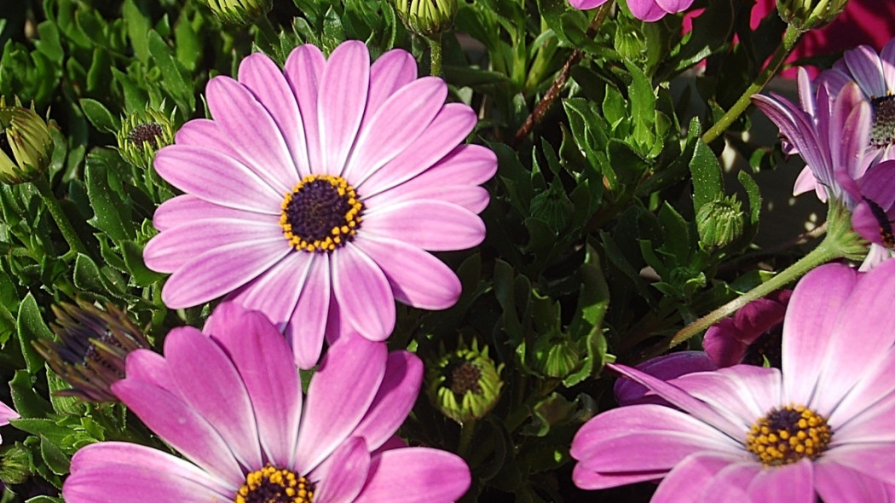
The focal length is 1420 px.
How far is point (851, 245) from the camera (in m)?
0.256
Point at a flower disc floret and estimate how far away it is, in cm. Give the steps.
Location: (788, 436)
Edges: (746, 443), (831, 430)
Apparent size = √((831 − 746)² + (443 − 430)²) = 86 px
Physical size ≈ 1.5 cm
Distance from the camera = focal length × physical size / apparent size = 1420 × 1.5 / 86 = 24.8 cm
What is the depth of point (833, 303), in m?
0.243
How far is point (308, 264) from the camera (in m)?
0.257
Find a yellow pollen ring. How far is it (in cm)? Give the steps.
Location: (335, 231)
Edges: (288, 240), (356, 193)
Apparent size = √((356 − 288)² + (240 − 193)²) = 83 px
Physical size ≈ 1.5 cm
Distance from the camera = focal length × physical size / apparent size = 1420 × 1.5 / 83 = 25.7 cm
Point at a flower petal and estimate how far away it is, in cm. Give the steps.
Location: (351, 403)
Edges: (301, 471), (369, 341)
Apparent size = √((369 − 301)² + (471 − 341)²) = 147 px
Physical size ≈ 2.5 cm
Distance from the camera = focal length × physical size / apparent size = 1420 × 2.5 / 147 = 24.1 cm
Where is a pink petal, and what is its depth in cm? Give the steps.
Location: (262, 376)
Edges: (232, 303), (292, 462)
Apparent size = √((292 − 232)² + (462 − 303)²) = 170 px
Physical size ≈ 2.9 cm
Distance from the camera = focal length × physical size / apparent size = 1420 × 2.9 / 170 = 24.2 cm
